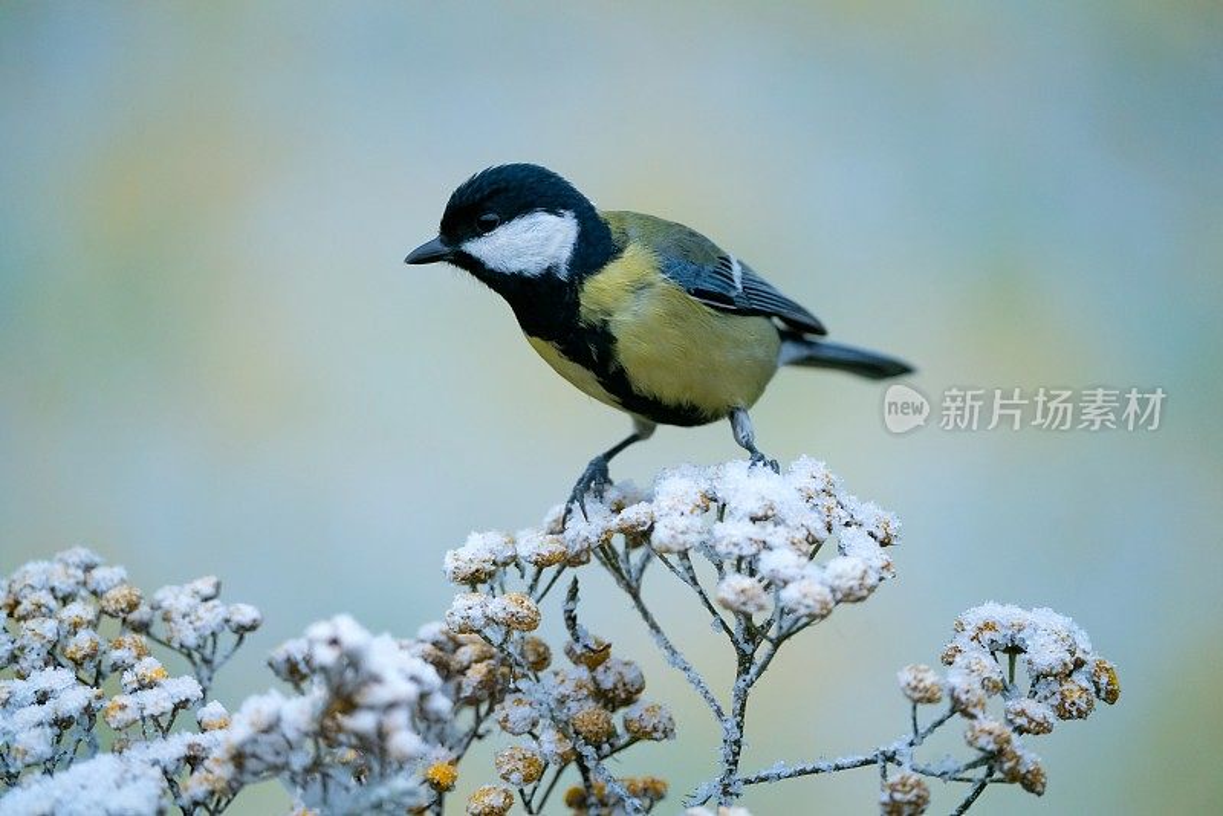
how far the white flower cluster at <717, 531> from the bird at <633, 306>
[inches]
4.3 in
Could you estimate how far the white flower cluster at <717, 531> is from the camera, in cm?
30.1 cm
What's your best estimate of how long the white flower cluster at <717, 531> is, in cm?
7.9 cm
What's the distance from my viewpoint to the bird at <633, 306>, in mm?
400 mm
